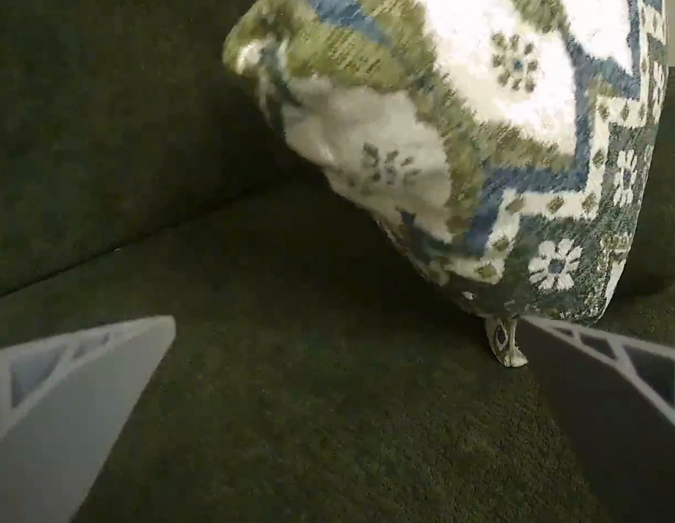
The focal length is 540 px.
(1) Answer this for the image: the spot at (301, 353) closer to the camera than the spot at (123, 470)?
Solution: No
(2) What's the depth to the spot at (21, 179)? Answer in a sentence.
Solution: From where the picture was taken, the spot at (21, 179) is about 46.9 cm away.
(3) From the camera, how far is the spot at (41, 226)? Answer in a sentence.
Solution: From the lens, the spot at (41, 226) is about 49.8 cm away.
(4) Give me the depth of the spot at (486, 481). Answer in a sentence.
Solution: Measured from the camera, the spot at (486, 481) is 39.7 cm away.
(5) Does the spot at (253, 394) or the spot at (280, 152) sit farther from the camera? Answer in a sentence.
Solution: Of the pair the spot at (253, 394) and the spot at (280, 152), the one farther out is the spot at (280, 152).
